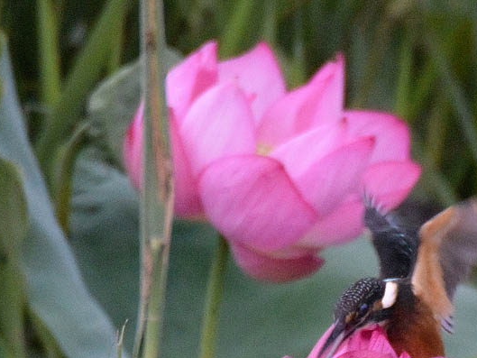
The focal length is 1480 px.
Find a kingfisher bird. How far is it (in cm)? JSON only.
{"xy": [417, 275], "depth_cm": 73.3}
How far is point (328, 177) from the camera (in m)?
0.889
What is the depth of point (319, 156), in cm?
88.9
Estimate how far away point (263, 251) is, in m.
0.916
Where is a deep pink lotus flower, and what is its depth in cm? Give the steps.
Location: (275, 158)
Endpoints: (139, 108), (394, 205)
Apparent span = √((394 − 139)² + (205 − 108)²) = 273 px
Real span ≈ 16.8 cm
Distance = focal length × real span ÷ apparent span = 1480 × 16.8 ÷ 273 = 91.1 cm
